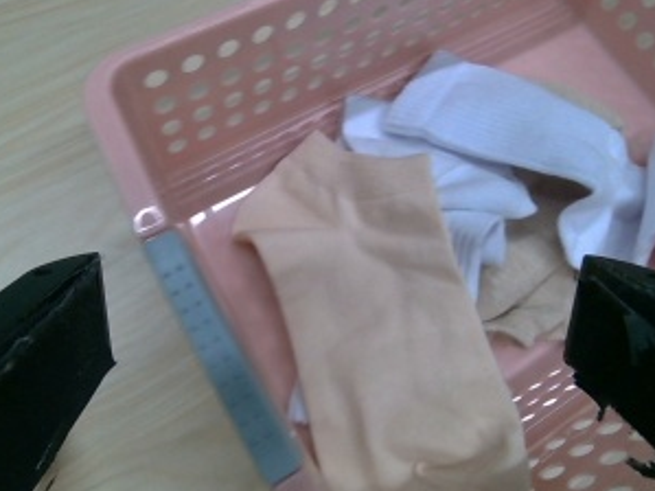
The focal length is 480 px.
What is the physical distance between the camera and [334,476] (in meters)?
0.195

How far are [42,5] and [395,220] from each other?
23.0 centimetres

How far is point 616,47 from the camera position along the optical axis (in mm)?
289

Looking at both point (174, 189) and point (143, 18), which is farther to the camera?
point (143, 18)

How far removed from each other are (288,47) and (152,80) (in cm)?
6.2

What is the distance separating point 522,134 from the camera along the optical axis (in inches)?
8.73

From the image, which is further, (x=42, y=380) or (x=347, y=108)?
(x=347, y=108)

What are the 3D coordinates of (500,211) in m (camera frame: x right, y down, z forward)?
(0.073, -0.014, 0.207)

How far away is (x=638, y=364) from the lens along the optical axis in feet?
0.254

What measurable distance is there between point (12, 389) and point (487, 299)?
0.614 feet

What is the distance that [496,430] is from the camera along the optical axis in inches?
7.33

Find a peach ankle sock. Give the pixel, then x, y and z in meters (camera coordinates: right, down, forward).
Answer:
(386, 345), at (0.025, 0.042, 0.204)

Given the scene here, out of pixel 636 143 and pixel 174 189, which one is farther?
pixel 636 143

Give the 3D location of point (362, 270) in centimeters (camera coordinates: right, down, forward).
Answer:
(1.5, 1.1, 21.4)

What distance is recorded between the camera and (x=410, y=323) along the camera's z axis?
206mm

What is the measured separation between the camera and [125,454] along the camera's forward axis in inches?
7.74

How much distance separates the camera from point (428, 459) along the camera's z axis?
191mm

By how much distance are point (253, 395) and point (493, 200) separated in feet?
0.436
